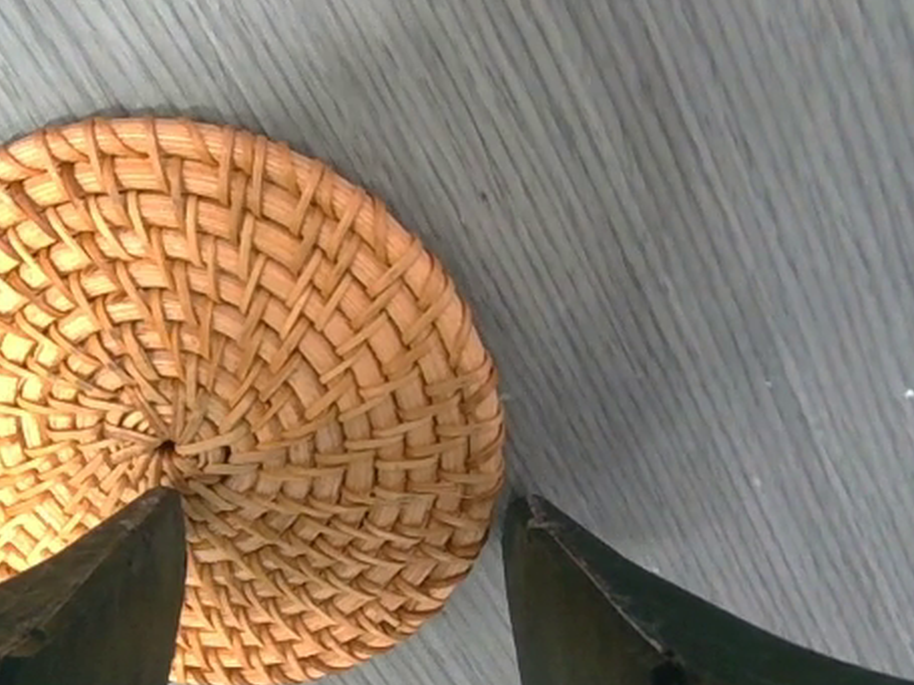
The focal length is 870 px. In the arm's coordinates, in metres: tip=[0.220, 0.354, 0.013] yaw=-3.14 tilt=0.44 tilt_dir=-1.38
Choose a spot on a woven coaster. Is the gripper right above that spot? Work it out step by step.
Woven coaster: at (171, 316)
Spot straight below the gripper: (341, 514)
Error right in the picture ≈ -0.026 m
Error up in the picture ≈ 0.035 m
Picture right, in the arm's axes = (cos(yaw), sin(yaw)) = (cos(-3.14), sin(-3.14)) = (-1.000, -0.002)
Picture up, in the arm's axes = (-sin(yaw), cos(yaw)) = (0.002, -1.000)
Move = error right × picture right + error up × picture up = -0.026 × (-1.000, -0.002) + 0.035 × (0.002, -1.000) = (0.026, -0.035) m
Goal = tip + move = (0.220, 0.354) + (0.026, -0.035) = (0.246, 0.319) m
Distance to move = √(0.026² + (-0.035)²) = 0.044 m
Lined up (within 0.02 m)? 0.044 ≥ 0.02, so no
